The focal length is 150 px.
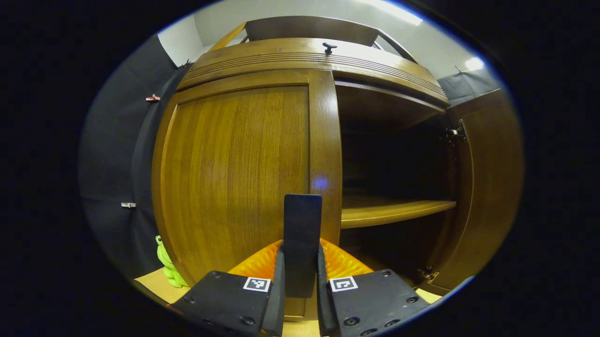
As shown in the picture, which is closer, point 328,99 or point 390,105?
point 328,99

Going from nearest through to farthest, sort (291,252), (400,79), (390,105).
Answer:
(291,252)
(400,79)
(390,105)

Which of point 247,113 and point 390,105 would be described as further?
point 390,105

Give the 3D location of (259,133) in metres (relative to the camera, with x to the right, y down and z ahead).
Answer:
(-0.046, -0.049, 0.166)

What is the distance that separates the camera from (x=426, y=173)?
0.911ft

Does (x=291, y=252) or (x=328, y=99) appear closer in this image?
(x=291, y=252)

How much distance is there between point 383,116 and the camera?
0.976 ft

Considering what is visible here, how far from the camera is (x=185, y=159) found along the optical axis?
163 mm

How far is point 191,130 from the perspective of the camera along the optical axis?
16.7cm

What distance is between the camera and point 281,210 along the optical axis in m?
0.156

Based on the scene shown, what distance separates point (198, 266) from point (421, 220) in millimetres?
507

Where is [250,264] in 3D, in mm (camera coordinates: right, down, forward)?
(-35, 79, 86)

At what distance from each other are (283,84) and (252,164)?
127 millimetres

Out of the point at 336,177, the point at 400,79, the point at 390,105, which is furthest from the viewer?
the point at 390,105

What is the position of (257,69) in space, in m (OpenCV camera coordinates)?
(-0.064, -0.177, 0.174)

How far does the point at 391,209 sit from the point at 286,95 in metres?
0.259

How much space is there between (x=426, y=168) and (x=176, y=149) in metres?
0.515

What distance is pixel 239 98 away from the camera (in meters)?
0.169

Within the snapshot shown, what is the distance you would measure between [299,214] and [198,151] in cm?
15.7

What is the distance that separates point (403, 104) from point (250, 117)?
278 millimetres

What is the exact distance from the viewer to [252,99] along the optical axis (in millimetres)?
169

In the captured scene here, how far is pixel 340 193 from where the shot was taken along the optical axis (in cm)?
15.3

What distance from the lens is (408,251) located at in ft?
0.953
